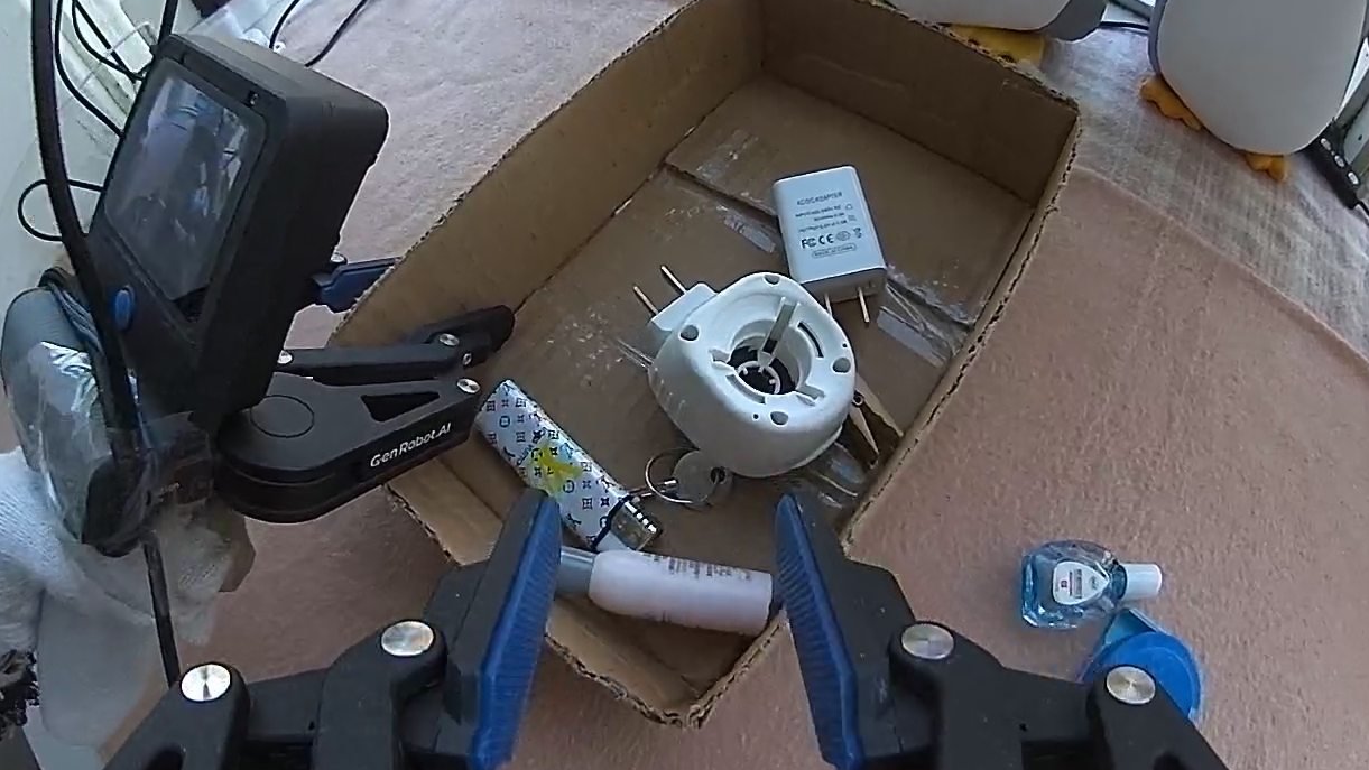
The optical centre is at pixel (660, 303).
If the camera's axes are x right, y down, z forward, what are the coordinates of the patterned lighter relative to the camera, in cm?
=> [-3.9, 4.6, 23.2]
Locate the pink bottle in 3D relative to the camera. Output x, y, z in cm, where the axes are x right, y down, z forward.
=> [0.5, 7.5, 19.6]
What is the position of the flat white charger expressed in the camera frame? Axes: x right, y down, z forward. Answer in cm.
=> [6.0, -3.9, 25.1]
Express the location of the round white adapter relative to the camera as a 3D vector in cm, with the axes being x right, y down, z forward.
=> [2.7, 1.4, 21.3]
